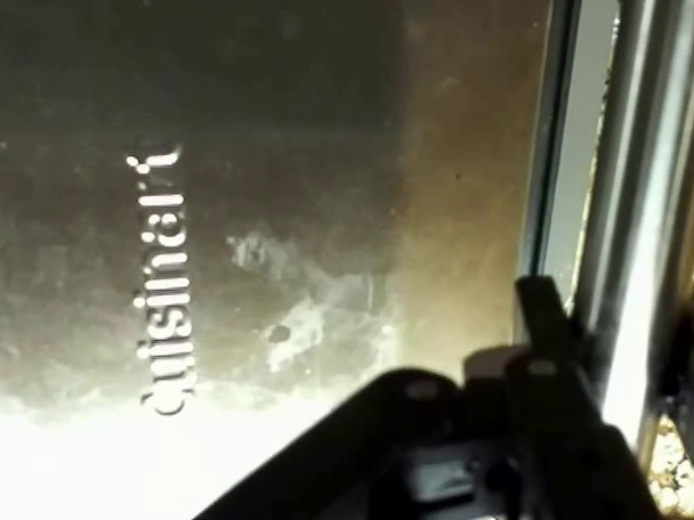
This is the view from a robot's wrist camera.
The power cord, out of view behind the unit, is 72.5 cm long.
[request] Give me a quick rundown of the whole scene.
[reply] A close wrist-cam view of a shiny metallic appliance surface with raised lettering turned sideways. A black gripper comes in from the bottom right, next to a vertical polished metal bar. The lower left is blown out by bright light.
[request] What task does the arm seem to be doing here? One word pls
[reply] Grasping
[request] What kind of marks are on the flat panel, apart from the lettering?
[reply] Pale, blotchy smudges
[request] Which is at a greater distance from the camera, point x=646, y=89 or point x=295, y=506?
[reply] Point x=646, y=89.
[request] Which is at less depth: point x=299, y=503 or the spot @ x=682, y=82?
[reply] Point x=299, y=503.
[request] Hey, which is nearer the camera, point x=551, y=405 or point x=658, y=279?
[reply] Point x=551, y=405.
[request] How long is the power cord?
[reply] The power cord is 72.5 cm long.
